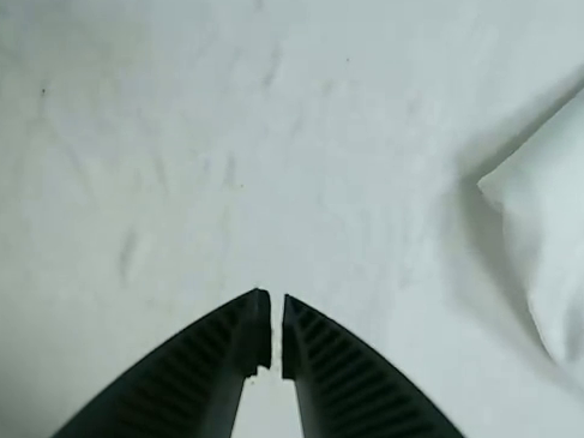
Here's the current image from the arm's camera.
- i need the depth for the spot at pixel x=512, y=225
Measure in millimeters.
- Depth: 243 mm.
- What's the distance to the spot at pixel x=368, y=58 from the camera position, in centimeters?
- I'd estimate 25.9 cm.
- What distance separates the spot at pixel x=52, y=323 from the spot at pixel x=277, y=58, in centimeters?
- approx 16.7 cm
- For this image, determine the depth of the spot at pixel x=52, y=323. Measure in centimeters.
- Around 26.5 cm.
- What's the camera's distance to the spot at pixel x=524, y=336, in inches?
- Maybe 11.0 in.
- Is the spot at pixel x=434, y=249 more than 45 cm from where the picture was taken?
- nope
